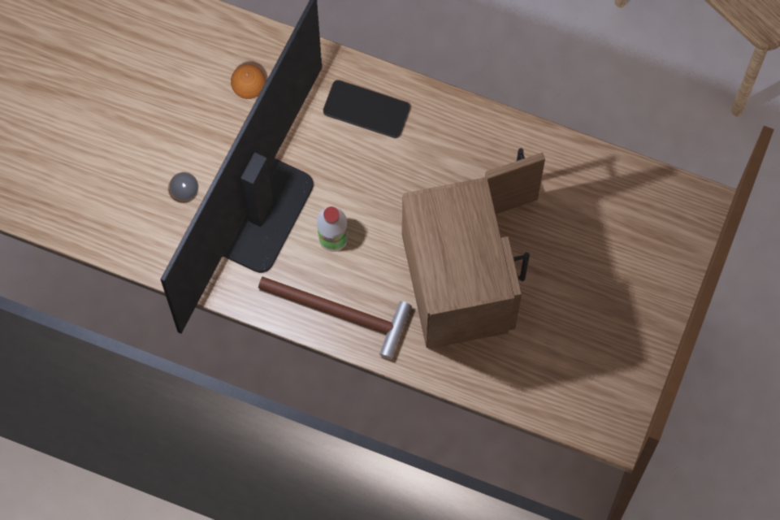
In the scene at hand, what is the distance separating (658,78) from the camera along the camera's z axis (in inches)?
229.98

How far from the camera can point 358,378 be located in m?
5.64

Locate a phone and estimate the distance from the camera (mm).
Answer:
[366,109], 4866 mm

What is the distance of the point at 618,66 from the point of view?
19.194 ft

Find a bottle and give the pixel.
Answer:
(332, 229)

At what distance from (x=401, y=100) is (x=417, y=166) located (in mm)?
138

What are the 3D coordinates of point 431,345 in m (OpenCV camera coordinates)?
(0.078, 0.162, 4.719)

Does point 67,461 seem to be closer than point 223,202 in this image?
No

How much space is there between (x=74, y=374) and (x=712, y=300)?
1.75 meters

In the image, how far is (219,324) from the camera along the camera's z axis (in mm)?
5676

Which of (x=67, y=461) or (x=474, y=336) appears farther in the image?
(x=67, y=461)

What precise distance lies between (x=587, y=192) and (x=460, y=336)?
15.48 inches

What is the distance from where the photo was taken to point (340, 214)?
4.68 m

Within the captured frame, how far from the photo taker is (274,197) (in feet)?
15.80

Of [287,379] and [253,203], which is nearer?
[253,203]

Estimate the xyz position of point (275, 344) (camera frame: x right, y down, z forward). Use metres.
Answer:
(-0.261, 0.191, 5.663)

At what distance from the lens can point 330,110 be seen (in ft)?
15.96

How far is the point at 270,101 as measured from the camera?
4496mm

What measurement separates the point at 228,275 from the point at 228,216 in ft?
0.69
